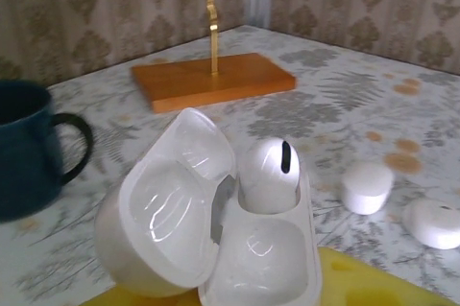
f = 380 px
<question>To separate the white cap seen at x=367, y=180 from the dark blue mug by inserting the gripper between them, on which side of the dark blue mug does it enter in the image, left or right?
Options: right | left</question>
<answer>right</answer>
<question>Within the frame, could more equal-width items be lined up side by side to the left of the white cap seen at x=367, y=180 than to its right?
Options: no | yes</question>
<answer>yes</answer>
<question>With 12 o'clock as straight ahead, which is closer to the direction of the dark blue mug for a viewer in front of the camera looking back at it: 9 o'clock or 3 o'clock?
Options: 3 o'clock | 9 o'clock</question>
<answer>3 o'clock</answer>
